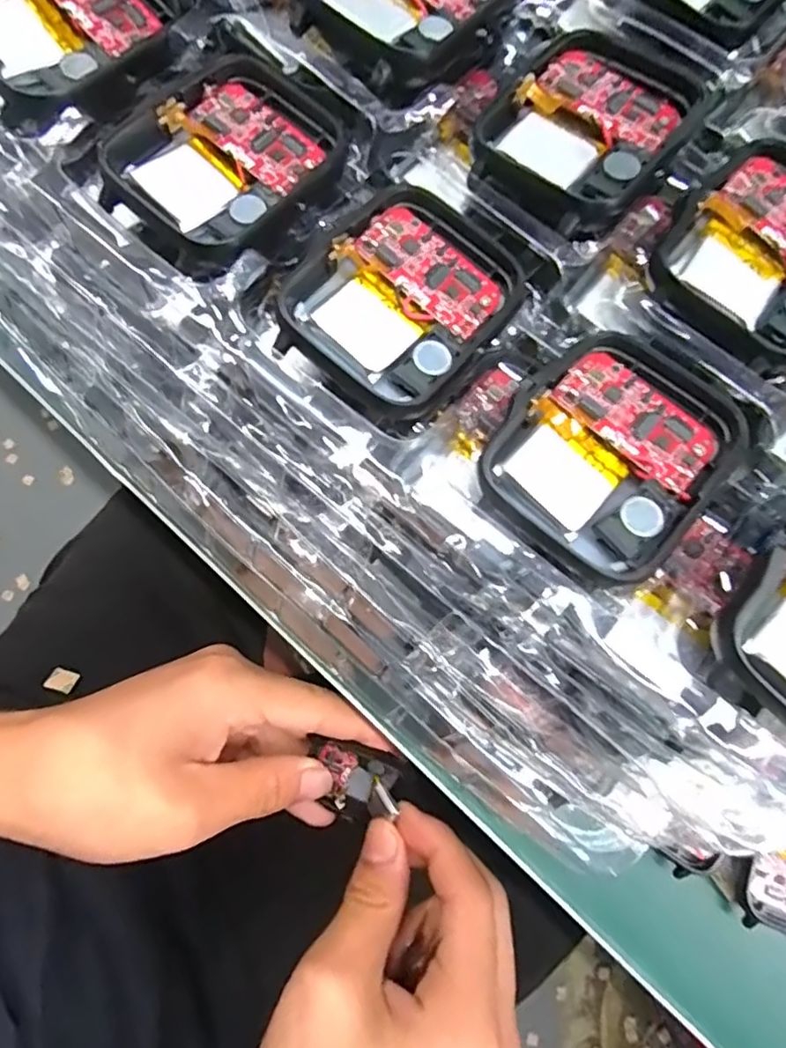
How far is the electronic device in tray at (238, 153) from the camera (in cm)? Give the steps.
Edge pixels: (145, 236), (298, 87)
Actual span: about 4.4 cm
Span in pixels = sqrt((298 - 145)^2 + (236 - 87)^2) = 214 px
Focal length: about 580 px
Depth = focal length * actual span / span in pixels = 580 * 4.4 / 214 = 11.9 cm
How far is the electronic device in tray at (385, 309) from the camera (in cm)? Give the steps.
Edge pixels: (466, 221), (335, 390)
Actual span: about 4.2 cm
Span in pixels = sqrt((466 - 335)^2 + (390 - 221)^2) = 214 px
Depth = focal length * actual span / span in pixels = 580 * 4.2 / 214 = 11.4 cm
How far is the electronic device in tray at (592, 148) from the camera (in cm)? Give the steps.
Edge pixels: (646, 52), (524, 210)
Actual span: about 4.2 cm
Span in pixels = sqrt((646 - 524)^2 + (210 - 52)^2) = 200 px
Depth = focal length * actual span / span in pixels = 580 * 4.2 / 200 = 12.2 cm
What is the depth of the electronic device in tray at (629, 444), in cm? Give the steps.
Edge pixels: (682, 366), (539, 548)
Actual span: about 4.3 cm
Span in pixels = sqrt((682 - 539)^2 + (548 - 366)^2) = 231 px
Depth = focal length * actual span / span in pixels = 580 * 4.3 / 231 = 10.8 cm
